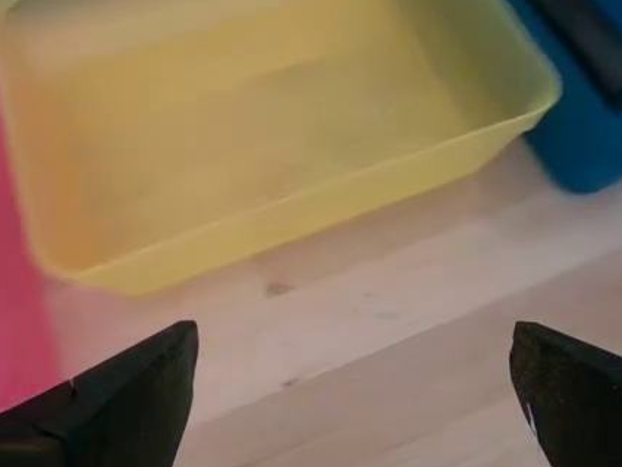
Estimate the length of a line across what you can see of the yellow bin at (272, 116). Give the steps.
True size ≈ 24.5 cm
Edge pixels: (8, 139), (514, 139)
Size in pixels = 514 − 8 = 506 px
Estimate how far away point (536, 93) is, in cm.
24.3
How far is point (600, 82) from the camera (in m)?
0.266
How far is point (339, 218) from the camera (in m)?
0.266
